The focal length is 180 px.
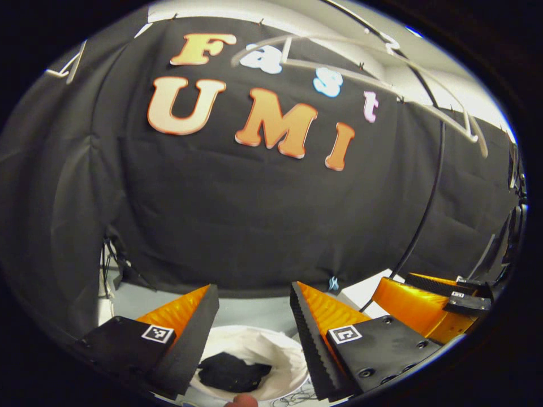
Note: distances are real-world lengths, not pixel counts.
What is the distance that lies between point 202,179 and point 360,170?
2.570 ft

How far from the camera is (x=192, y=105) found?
547mm

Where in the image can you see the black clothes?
(232, 372)

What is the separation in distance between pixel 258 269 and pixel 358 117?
44.61 inches

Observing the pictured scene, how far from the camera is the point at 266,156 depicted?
28.68 inches

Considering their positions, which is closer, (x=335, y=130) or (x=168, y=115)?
(x=168, y=115)

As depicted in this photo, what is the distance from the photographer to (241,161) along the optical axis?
71.4 centimetres

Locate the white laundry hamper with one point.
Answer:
[284, 362]

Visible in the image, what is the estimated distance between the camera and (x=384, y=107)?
751 mm

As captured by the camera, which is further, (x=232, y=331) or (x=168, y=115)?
(x=168, y=115)

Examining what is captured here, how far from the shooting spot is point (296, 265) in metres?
1.111

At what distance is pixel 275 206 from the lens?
2.806 ft

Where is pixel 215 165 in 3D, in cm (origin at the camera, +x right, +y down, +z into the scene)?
(-22.7, -17.8, 69.5)

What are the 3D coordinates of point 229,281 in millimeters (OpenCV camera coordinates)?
(-254, 561, 1027)

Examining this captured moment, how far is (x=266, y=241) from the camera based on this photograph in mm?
953

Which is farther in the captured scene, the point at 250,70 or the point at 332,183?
the point at 332,183

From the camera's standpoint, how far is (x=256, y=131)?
665 mm

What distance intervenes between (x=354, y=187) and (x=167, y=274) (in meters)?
1.209

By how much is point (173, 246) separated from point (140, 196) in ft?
1.120
